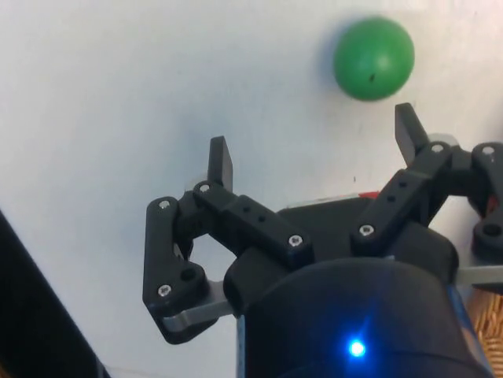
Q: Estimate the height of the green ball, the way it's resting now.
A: 4.1 cm
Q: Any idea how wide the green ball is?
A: 4.1 cm
